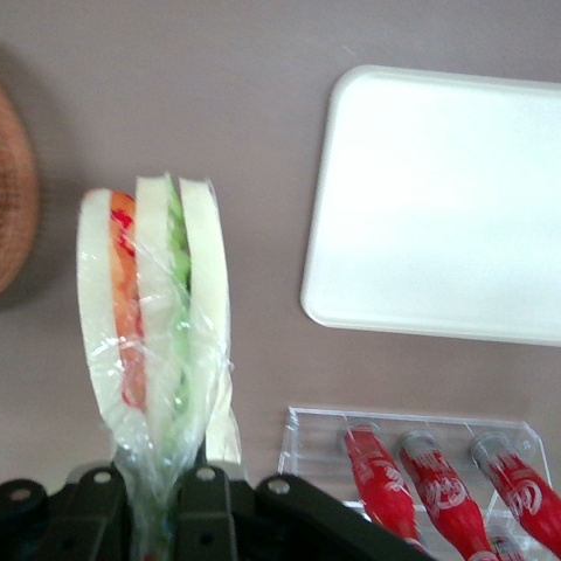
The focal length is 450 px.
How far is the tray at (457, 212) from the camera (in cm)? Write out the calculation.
Real size ≈ 27.5 cm
Edge pixels: (448, 336), (470, 76)
Size in the image = √((470 - 448)² + (336 - 76)²) = 261 px
Depth = focal length · real size / size in the image = 450 · 27.5 / 261 = 47.4 cm
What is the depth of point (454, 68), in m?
0.43
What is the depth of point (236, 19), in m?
0.41
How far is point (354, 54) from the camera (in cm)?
42.2
